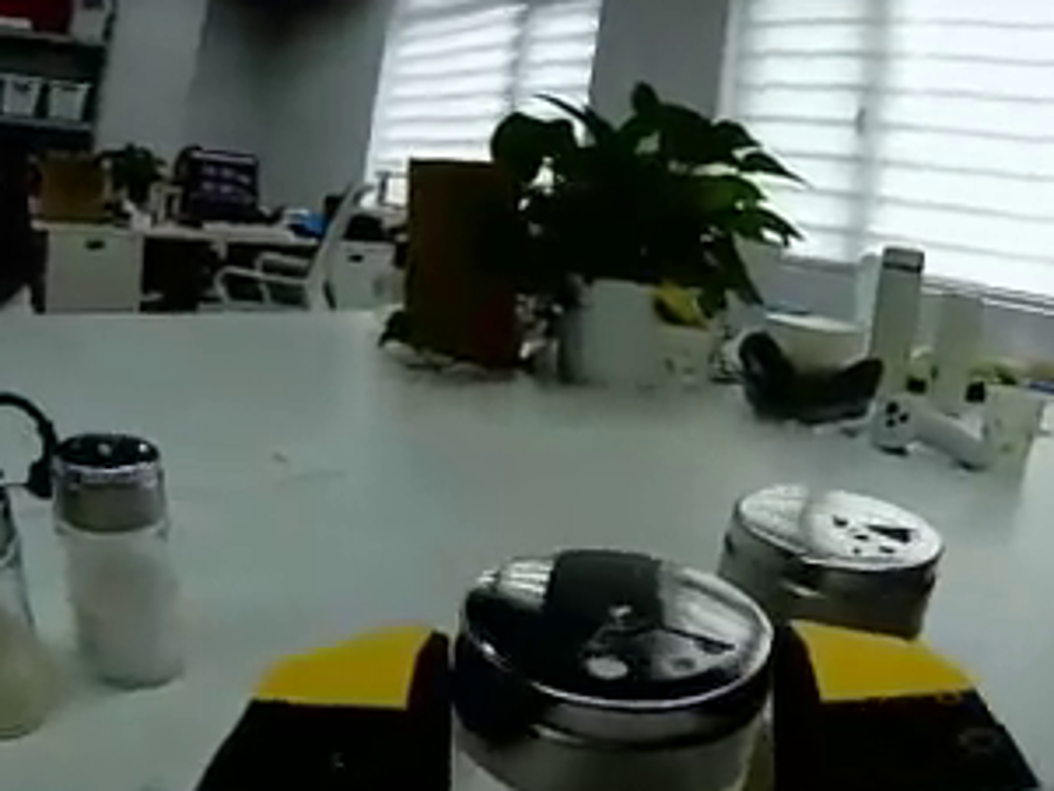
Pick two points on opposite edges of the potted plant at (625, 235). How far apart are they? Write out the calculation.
Physical size: about 29.6 cm
Edges: (517, 258), (764, 206)
Apparent size = sqrt((764 - 517)^2 + (258 - 206)^2) = 252 px
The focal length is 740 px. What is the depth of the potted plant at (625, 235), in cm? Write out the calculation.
Depth = focal length * physical size / apparent size = 740 * 29.6 / 252 = 86.9 cm
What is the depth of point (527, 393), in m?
0.791
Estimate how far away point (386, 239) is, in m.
3.379
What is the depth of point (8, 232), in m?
0.849
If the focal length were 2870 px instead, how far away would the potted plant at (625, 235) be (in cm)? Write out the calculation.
Depth = focal length * physical size / apparent size = 2870 * 29.6 / 252 = 337.1 cm
